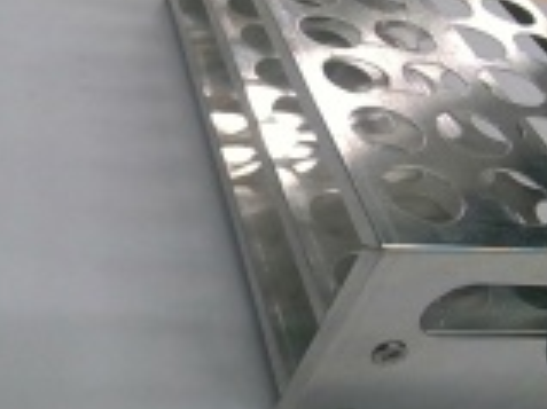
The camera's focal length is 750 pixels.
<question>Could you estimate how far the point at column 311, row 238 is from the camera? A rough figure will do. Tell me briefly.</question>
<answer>The depth is 194 millimetres.</answer>
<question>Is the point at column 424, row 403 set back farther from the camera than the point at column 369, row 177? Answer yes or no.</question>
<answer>yes</answer>
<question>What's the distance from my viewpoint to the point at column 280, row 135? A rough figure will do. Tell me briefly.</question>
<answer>Maybe 219 millimetres.</answer>
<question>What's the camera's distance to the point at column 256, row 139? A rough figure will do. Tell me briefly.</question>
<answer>Approximately 230 millimetres.</answer>
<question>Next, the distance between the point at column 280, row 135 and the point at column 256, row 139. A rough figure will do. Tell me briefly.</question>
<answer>13 millimetres</answer>
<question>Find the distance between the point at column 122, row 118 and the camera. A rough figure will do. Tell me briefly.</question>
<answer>I'd estimate 293 millimetres.</answer>
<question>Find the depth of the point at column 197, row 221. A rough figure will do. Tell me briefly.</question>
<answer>I'd estimate 260 millimetres.</answer>
